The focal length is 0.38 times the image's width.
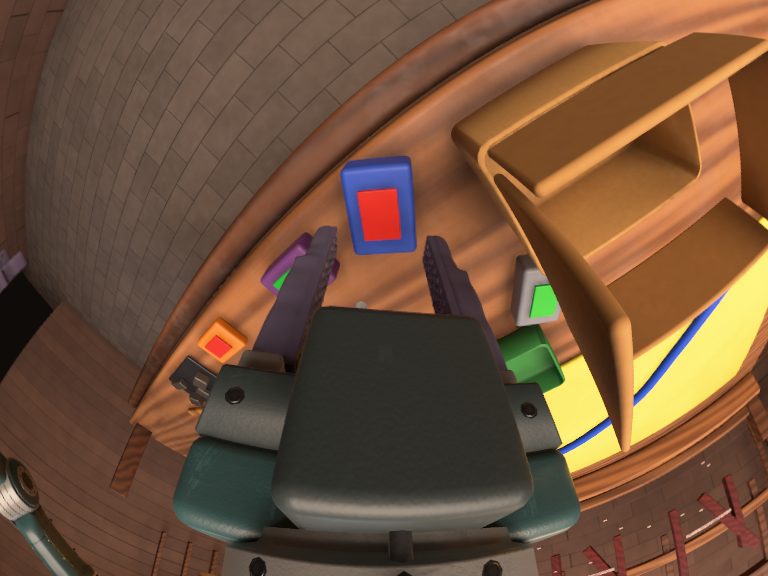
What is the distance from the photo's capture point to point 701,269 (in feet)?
0.267

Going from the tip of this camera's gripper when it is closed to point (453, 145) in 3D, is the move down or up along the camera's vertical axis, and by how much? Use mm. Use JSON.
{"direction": "up", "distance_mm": 74}

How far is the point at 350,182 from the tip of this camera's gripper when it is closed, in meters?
0.047

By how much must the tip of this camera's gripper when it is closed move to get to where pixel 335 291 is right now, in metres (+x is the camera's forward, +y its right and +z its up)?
(0.103, -0.043, -0.029)

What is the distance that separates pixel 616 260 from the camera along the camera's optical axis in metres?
0.229

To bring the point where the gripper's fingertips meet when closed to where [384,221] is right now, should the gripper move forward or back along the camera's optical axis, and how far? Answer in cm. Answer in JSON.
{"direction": "forward", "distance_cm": 2.2}

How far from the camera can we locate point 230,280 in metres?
0.273

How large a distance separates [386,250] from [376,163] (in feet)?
0.204

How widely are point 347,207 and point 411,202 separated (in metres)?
0.042

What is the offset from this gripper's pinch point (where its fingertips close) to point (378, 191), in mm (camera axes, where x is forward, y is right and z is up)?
(9, -2, 35)

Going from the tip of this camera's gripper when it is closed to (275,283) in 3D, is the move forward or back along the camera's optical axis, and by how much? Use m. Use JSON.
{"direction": "forward", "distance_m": 0.063}

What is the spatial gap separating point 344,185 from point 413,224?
53 mm

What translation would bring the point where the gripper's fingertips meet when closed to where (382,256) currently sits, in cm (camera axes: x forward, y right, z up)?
(7.8, 0.0, 0.1)

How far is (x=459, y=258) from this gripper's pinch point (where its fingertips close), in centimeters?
10.0

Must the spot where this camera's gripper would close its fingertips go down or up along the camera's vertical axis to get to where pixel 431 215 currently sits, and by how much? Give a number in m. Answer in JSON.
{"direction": "up", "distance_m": 0.030}

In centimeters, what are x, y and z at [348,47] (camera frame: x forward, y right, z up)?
(64.4, -10.3, 69.6)

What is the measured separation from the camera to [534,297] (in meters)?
0.225

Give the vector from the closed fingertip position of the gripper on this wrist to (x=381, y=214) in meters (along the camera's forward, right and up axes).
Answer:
(0.019, 0.000, 0.022)

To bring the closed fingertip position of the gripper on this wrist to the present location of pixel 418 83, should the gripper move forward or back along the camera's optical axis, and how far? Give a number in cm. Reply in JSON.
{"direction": "forward", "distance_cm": 3.8}

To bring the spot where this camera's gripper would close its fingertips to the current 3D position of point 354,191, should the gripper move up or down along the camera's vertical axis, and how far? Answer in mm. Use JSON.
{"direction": "up", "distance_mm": 36}
